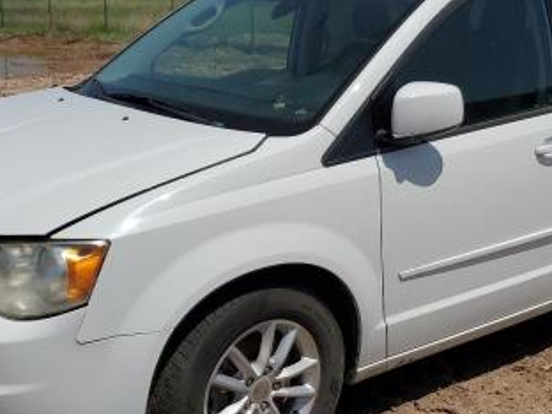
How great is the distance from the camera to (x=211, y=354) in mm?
3148

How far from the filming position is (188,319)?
3.13 meters

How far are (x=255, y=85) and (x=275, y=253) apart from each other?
0.88 meters

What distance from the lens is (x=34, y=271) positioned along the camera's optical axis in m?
2.94

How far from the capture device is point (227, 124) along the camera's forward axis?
11.5 ft

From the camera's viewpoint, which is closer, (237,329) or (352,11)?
(237,329)

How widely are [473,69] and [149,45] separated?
5.13 feet

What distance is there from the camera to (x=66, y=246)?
9.58 ft

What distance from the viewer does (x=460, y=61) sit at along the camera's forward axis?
3.81 metres

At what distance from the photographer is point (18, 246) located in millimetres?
2962

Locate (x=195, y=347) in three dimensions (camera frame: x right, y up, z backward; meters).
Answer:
(-0.25, -0.44, -3.11)

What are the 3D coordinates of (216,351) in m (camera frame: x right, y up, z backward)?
(-0.19, -0.46, -3.16)

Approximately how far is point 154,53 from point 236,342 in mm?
1717

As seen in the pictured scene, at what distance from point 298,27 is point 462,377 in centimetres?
174

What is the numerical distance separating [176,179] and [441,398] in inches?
69.7

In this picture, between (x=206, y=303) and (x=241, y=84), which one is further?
(x=241, y=84)

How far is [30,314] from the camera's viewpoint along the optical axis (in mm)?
2905

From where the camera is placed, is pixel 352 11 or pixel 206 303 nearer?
pixel 206 303

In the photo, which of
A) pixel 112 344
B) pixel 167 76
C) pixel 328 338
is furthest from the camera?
pixel 167 76

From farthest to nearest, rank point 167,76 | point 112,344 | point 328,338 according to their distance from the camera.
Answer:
point 167,76 > point 328,338 > point 112,344

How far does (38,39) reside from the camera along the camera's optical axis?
26.2 metres

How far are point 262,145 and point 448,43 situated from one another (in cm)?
94

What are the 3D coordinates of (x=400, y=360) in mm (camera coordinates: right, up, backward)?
(485, -595, -3793)
